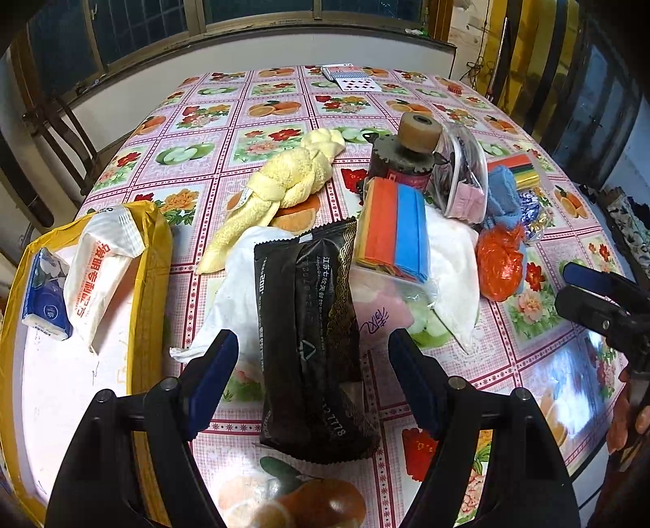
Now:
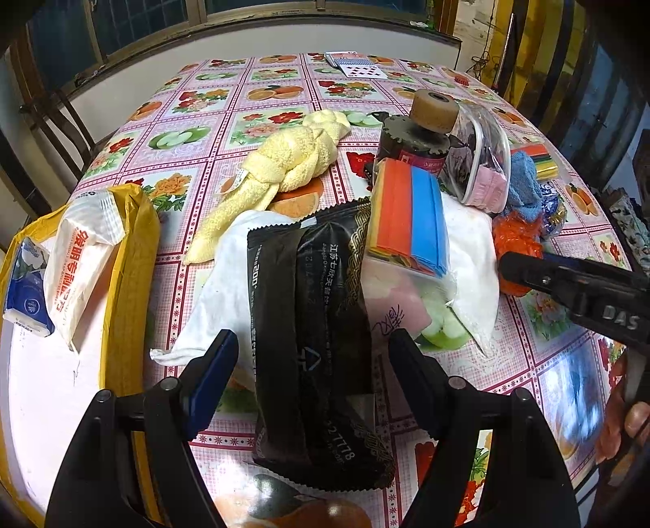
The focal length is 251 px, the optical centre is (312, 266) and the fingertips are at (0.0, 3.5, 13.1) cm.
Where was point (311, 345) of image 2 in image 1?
[308, 339]
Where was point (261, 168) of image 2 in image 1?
[264, 188]
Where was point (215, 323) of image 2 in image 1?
[228, 323]
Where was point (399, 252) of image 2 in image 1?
[383, 262]
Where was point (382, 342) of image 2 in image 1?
[370, 339]
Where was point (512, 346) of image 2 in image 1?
[492, 344]
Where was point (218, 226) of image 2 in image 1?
[227, 240]
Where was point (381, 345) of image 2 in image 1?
[368, 341]
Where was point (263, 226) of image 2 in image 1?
[267, 241]
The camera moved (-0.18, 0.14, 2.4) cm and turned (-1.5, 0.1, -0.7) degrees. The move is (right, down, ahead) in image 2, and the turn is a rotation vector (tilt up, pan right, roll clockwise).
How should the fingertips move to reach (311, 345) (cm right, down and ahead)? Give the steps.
Match in image 1: (308, 339)
Lens distortion: small
With the camera's turn undone = (308, 339) rotated by (1.5, -0.1, 0.7) degrees = (307, 332)
Disparity in y = 332 − 345 = -13 px
Pixels from centre = 332 − 266 = 66 px
Depth = (focal length × move down − pixels from centre × move ahead) / disparity = (251 × 0.14 − 66 × 2.4) / (-13) = (35.14 − 158.4) / (-13) = -123.26 / (-13) = 9.5 cm
Right of the camera = (x − centre x) × depth / focal length = (311 − 312) × 9.5 / 251 = 0.0 cm
Down from the camera = (y − centre y) × depth / focal length = (345 − 266) × 9.5 / 251 = 3.0 cm
From the fingertips = (right, down, depth) − fingertips = (0.0, 3.0, 9.5) − (0.0, 3.5, 13.1) = (0.0, -0.5, -3.6) cm
Would the fingertips close on that exact spot? maybe
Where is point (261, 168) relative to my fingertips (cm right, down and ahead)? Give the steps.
Match in image 1: (264, 188)
Lens distortion: too large to triangulate
Depth by eye ≈ 17.3 cm
Right of the camera ≈ -3.8 cm
Down from the camera ≈ -7.2 cm
From the fingertips = (right, down, depth) − fingertips = (-3.8, -7.2, 17.3) − (0.0, 3.5, 13.1) = (-3.8, -10.7, 4.2) cm
Would the fingertips close on that exact spot? no
